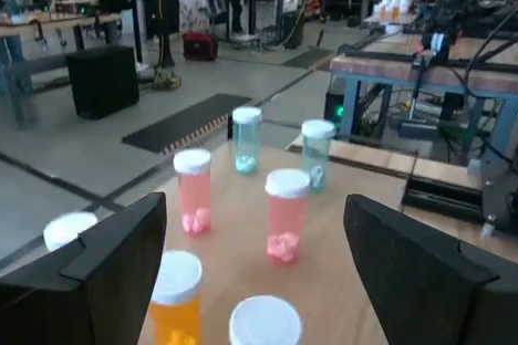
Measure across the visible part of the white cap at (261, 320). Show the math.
Real size ≈ 2.7 cm
Edge pixels: (229, 320), (301, 320)
Size in pixels = 301 − 229 = 72 px
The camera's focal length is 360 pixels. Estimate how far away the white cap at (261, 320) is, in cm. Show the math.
Depth = focal length × real size ÷ size in pixels = 360 × 2.7 ÷ 72 = 13.5 cm
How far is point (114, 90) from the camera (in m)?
3.18
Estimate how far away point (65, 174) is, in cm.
229.1
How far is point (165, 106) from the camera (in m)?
3.39
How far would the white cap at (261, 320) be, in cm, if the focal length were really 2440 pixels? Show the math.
Depth = focal length × real size ÷ size in pixels = 2440 × 2.7 ÷ 72 = 91.5 cm
